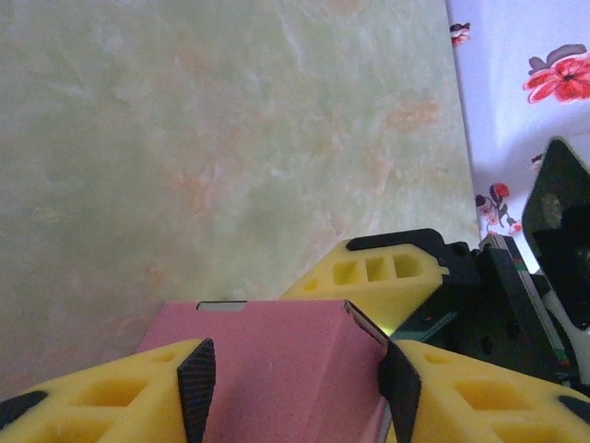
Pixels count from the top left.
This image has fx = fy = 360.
- Let me know the depth of pixel [199, 48]. In cm, please.
- 20.4 cm.
- Please tell me the depth of pixel [502, 173] as seen from the camera. In cm, please.
- 66.8 cm.
- Which is nearer in depth, pixel [453, 315] or pixel [201, 400]?
- Pixel [201, 400].
